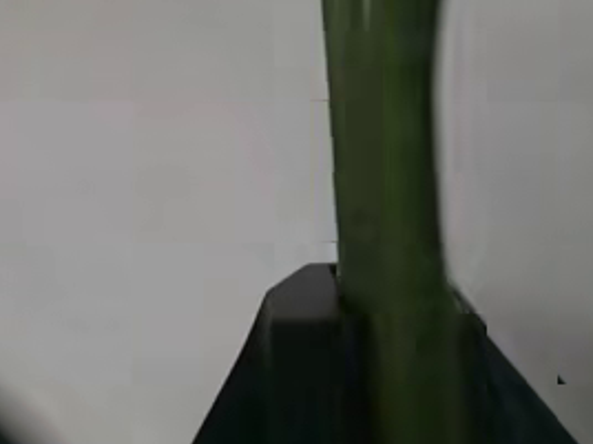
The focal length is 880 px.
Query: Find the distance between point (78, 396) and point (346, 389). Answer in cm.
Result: approx 8.1 cm
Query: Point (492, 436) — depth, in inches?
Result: Estimated at 2.7 in.
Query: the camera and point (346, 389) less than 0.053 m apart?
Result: No
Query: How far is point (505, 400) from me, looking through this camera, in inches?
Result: Around 2.8 in.
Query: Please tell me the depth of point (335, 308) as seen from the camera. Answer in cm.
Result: I'd say 7.5 cm.
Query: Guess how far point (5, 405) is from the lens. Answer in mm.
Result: 140 mm from the camera.
